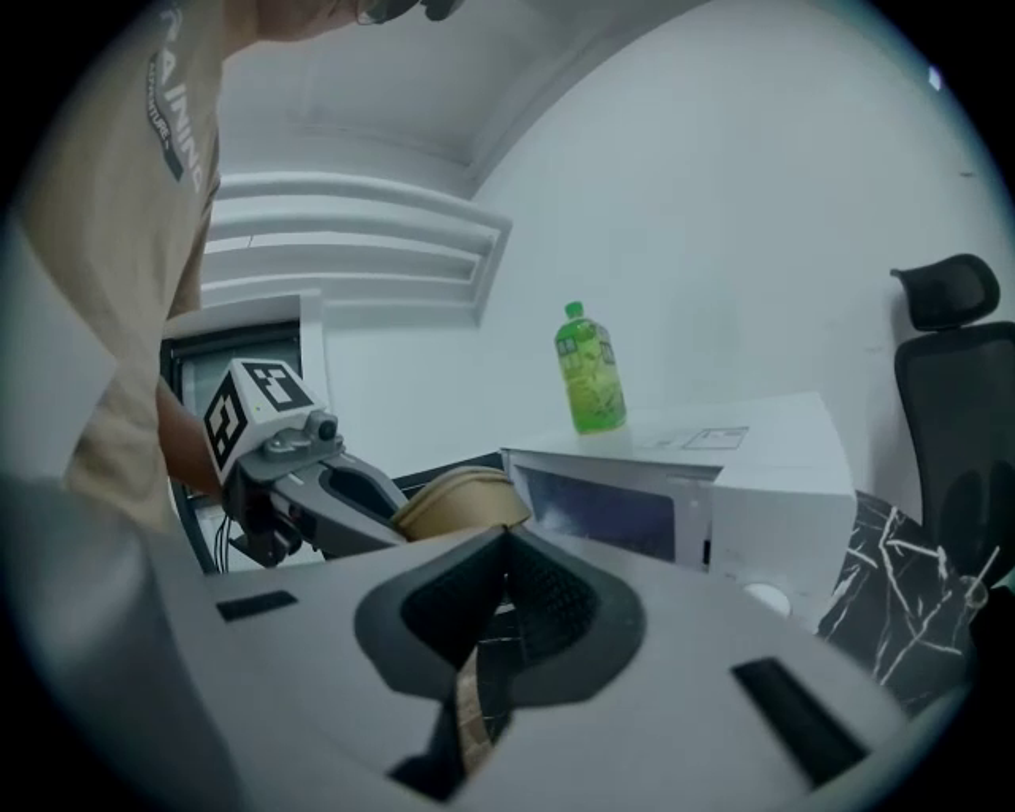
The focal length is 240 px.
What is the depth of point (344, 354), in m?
1.064
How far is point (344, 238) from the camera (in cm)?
96.4
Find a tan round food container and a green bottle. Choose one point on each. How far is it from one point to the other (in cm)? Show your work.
Tan round food container: pixel (463, 497), depth ≈ 15.5 cm
Green bottle: pixel (582, 344), depth ≈ 33.1 cm
Difference across the image ≈ 20.2 cm
Depth difference = 33.1 - 15.5 = 17.6 cm
Straight-line distance = √(difference across the image² + depth difference²) = √(20.2² + 17.6²) = 26.8 cm
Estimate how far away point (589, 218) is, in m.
0.779
